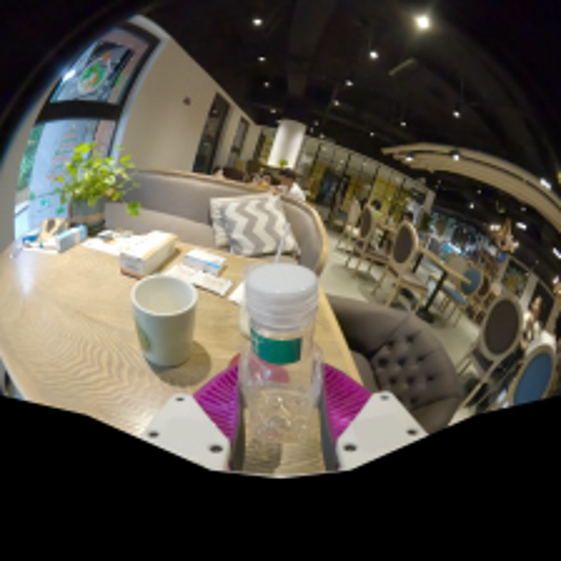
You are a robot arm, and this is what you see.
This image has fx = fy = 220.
<question>Please give distance of the pale green cup @ x=166, y=316 from the spot at pixel x=191, y=186. [metres]</question>
<answer>1.420 m</answer>
<question>is the pale green cup @ x=166, y=316 closer than 0.5 m to the camera
True or false?</question>
<answer>True</answer>
<question>Would you say the spot at pixel x=176, y=149 sits under 5.4 m away from the camera? True or false?</question>
<answer>True</answer>
<question>Report the depth value at the white cap @ x=281, y=294. [metres]</question>
<answer>0.088 m</answer>
<question>What distance is there between the spot at pixel x=176, y=149 and the white cap @ x=281, y=294, in metres?</question>
<answer>3.143 m</answer>
